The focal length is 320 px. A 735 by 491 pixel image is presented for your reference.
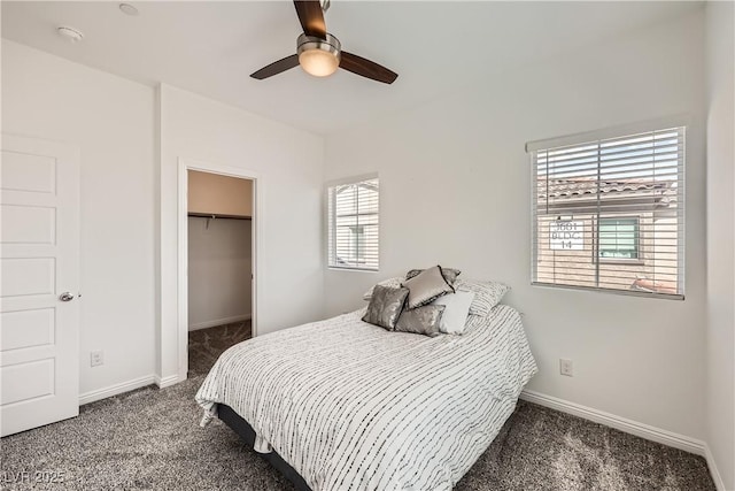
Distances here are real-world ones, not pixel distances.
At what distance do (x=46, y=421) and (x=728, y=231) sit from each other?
14.2 ft

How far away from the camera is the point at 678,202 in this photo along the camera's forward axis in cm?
204

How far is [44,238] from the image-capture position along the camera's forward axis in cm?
231

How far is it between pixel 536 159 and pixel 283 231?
280cm

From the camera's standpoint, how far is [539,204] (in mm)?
2584

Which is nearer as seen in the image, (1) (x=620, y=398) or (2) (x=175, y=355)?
(1) (x=620, y=398)

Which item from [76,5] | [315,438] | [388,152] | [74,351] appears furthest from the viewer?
[388,152]

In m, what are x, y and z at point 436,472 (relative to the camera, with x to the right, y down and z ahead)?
(0.29, 0.95, 1.32)

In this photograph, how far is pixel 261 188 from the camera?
3646mm

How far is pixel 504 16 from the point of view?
79.1 inches

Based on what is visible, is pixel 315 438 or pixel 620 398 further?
pixel 620 398

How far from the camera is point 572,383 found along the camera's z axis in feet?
7.95

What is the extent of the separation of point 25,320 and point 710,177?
4.51 metres

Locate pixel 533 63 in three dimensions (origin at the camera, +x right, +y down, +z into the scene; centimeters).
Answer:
(133, -146, 254)

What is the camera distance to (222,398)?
192 centimetres

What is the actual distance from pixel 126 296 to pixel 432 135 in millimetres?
3232

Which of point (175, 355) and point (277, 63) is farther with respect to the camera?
point (175, 355)

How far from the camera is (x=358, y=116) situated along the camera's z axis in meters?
3.61

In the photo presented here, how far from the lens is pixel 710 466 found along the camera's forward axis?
5.98 feet

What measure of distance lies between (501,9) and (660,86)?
1190 mm

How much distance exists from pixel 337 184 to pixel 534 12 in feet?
8.84

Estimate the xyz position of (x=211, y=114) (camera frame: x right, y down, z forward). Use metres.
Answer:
(-1.58, -1.33, 3.21)

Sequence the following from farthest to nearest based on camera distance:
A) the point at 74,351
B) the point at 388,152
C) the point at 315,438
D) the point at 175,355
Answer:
the point at 388,152 → the point at 175,355 → the point at 74,351 → the point at 315,438
